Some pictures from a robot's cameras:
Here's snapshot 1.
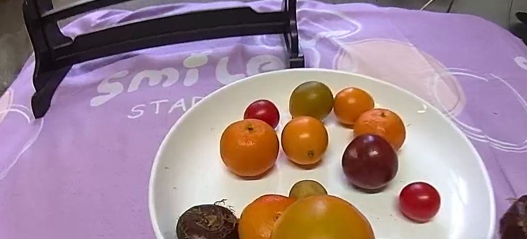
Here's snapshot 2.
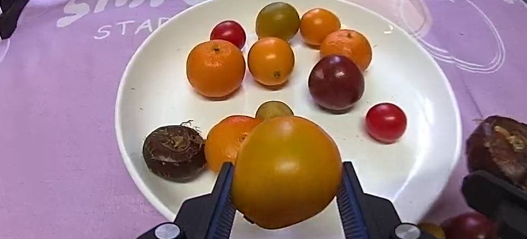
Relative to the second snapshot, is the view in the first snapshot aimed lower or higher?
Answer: higher
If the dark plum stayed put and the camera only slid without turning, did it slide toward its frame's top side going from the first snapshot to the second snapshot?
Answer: no
